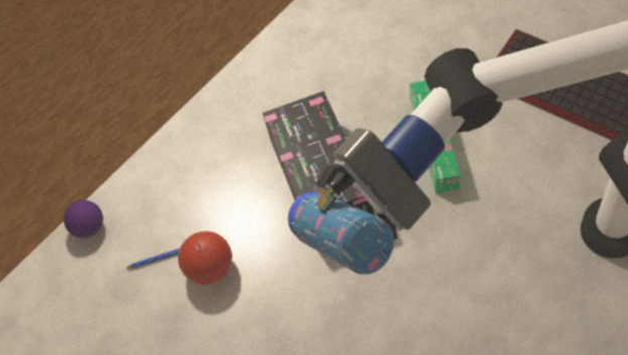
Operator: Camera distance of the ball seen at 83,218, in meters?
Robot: Roughly 1.36 m.
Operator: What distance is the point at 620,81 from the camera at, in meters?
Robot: Roughly 1.42 m.
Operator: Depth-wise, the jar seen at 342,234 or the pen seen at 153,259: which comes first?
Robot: The jar.
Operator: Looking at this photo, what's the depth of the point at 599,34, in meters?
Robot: Roughly 0.94 m.
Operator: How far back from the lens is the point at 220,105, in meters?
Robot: Roughly 1.51 m.
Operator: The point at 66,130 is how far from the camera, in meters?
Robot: Roughly 2.54 m.
